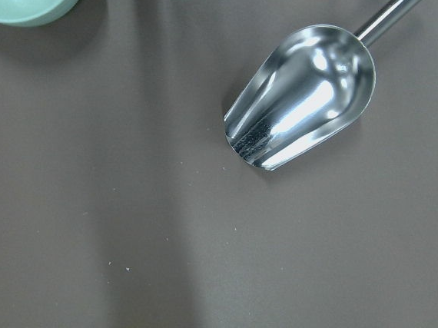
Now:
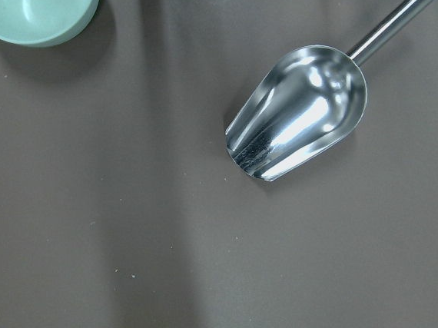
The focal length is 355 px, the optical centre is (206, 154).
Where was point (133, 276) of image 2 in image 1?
[127, 268]
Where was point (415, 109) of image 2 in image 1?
[424, 94]
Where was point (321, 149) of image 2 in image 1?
[325, 136]
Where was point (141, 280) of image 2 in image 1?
[135, 273]
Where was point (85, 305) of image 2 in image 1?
[77, 298]
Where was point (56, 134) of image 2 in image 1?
[45, 120]
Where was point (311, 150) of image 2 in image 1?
[314, 137]
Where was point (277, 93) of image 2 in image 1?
[278, 77]
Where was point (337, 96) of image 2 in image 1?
[343, 80]
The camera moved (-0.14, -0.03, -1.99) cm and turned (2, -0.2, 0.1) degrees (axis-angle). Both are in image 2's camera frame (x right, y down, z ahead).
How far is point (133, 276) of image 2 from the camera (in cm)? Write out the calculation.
Same point in image 1: (127, 268)
Lens distortion: small
With the camera's turn undone = (127, 268) rotated by (-2, 0.2, -0.1) degrees = (128, 282)
Shift in y = 282 - 276 = 6 px, too small to triangulate
Depth ≈ 38.6 cm
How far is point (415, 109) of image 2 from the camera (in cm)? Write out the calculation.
Same point in image 1: (424, 94)
Lens distortion: small
With the camera's turn undone = (424, 94) rotated by (-2, 0.2, -0.1) degrees = (424, 106)
Shift in x = 424 - 415 = 9 px, too small to triangulate
Depth ≈ 37.9 cm
